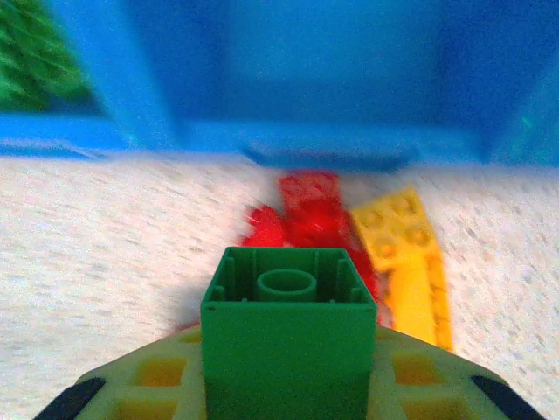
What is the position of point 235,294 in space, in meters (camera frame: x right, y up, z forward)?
(-0.011, -0.020, 0.086)

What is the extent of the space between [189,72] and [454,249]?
0.553 feet

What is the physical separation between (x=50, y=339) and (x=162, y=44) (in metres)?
0.195

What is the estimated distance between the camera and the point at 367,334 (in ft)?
0.198

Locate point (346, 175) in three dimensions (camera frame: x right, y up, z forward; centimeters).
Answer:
(3.8, 2.2, 19.9)

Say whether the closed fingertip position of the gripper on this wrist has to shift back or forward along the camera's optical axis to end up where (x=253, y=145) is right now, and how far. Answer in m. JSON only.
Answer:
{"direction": "forward", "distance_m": 0.057}

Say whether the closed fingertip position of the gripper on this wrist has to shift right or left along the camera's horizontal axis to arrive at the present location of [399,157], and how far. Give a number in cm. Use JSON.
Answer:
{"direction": "right", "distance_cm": 5.0}

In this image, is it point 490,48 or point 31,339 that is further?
point 31,339

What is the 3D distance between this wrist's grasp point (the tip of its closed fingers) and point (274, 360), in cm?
3.3

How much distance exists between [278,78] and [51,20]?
0.130m

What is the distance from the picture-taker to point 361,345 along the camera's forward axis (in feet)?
0.199

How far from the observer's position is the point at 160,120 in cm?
13.7

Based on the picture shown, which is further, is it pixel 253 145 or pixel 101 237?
pixel 101 237

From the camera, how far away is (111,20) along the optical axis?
104 millimetres

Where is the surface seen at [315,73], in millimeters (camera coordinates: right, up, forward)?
(21, 82, 200)

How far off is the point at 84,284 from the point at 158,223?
62mm

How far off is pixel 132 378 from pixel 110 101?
0.107 meters

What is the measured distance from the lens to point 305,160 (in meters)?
0.166

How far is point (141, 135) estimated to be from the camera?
0.477 feet

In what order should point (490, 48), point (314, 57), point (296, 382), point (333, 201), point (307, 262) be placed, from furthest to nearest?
point (314, 57), point (333, 201), point (490, 48), point (307, 262), point (296, 382)

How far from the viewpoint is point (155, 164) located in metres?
0.210

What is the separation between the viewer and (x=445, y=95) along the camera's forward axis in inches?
7.18

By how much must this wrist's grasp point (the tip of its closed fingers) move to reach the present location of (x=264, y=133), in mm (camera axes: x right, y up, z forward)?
(-9, 69, 55)

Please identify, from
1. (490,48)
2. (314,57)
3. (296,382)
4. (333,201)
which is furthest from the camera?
(314,57)

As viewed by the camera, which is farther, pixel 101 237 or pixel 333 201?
pixel 101 237

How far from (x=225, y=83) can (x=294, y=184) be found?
0.076 m

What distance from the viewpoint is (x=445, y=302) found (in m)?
0.181
